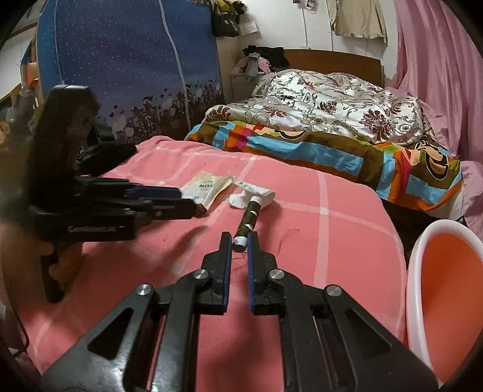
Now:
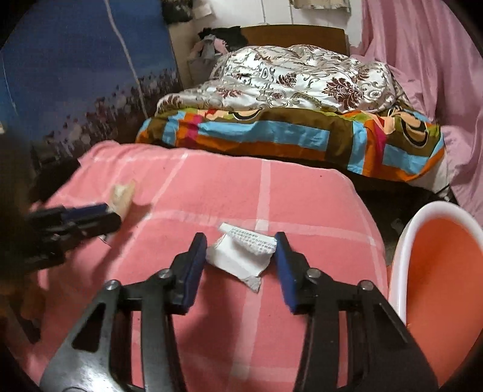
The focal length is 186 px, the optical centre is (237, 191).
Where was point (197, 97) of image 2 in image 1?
[246, 111]
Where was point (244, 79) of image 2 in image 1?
[287, 101]
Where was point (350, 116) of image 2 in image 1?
[381, 147]
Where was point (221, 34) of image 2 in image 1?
[265, 53]
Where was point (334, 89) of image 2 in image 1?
[370, 120]
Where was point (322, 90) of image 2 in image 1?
[359, 121]
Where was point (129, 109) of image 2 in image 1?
[173, 112]
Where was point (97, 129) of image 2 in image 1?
[142, 125]
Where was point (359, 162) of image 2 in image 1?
[386, 189]
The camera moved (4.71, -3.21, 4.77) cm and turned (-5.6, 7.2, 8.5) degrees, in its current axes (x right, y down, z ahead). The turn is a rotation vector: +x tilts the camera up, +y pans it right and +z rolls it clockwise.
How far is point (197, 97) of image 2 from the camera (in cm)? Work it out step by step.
Match in image 1: (246, 111)
Lens distortion: too large to triangulate
Depth ≈ 63.5 cm
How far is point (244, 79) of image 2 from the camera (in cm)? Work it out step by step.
Match in image 1: (287, 101)
Lens distortion: too large to triangulate
Depth ≈ 83.6 cm
